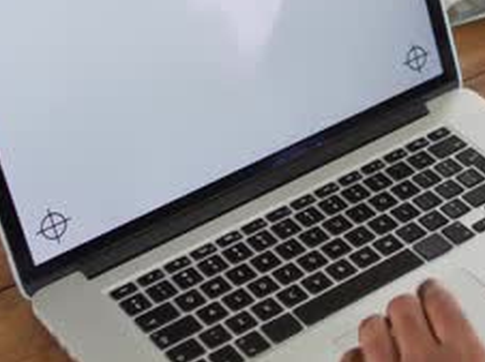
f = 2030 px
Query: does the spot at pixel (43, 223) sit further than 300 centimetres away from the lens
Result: no
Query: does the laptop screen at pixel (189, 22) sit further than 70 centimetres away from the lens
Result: yes
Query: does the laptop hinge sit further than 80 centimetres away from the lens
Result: yes
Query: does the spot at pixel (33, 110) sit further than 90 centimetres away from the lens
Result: yes
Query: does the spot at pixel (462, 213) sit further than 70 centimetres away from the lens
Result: yes
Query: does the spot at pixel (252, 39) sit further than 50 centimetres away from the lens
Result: yes
